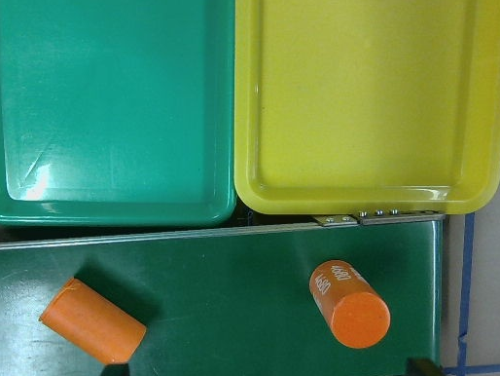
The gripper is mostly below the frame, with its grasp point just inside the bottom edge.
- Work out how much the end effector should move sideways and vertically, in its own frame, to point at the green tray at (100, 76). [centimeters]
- Left: 14.1 centimeters, up: 15.4 centimeters
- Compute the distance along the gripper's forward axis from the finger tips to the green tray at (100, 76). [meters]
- 0.302 meters
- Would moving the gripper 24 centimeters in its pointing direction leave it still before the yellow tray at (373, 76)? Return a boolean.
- True
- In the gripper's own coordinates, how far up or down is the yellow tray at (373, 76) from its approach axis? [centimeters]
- Up: 15.6 centimeters
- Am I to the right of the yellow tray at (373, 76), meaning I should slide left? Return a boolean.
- False
